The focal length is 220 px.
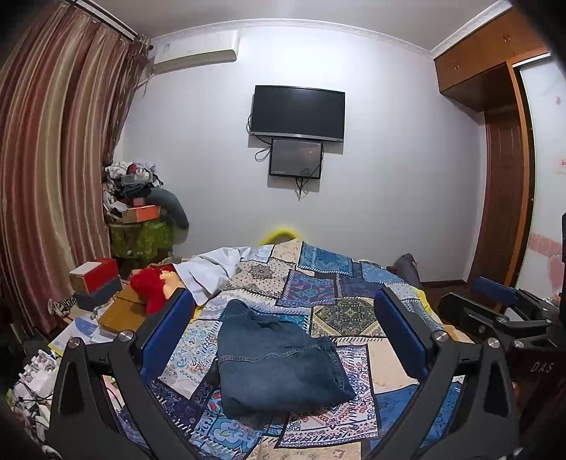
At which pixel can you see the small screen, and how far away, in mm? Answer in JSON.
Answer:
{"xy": [295, 158], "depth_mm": 1628}

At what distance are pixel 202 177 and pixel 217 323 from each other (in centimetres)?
149.0

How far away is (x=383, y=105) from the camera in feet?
5.159

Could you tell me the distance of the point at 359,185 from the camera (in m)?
1.731

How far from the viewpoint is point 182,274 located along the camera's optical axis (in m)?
0.719

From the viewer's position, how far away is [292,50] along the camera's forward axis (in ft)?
4.871

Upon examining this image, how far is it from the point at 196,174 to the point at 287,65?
1268 mm

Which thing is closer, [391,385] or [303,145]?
[391,385]

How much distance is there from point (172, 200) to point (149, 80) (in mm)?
1397

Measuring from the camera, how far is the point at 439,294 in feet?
5.835

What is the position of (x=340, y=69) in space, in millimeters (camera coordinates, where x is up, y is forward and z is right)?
(1411, 1516, 505)

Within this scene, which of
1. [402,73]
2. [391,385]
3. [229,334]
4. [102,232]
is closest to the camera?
[391,385]

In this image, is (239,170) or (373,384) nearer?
(373,384)

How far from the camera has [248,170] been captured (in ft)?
5.685

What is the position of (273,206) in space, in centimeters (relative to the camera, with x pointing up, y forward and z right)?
(17.6, 179.2, -8.1)

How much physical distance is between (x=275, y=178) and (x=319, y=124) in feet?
1.888

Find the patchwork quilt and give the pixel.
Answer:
(318, 442)

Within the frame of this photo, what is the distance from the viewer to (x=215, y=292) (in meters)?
0.751

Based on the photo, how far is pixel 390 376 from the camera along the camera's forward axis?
1.194 ft
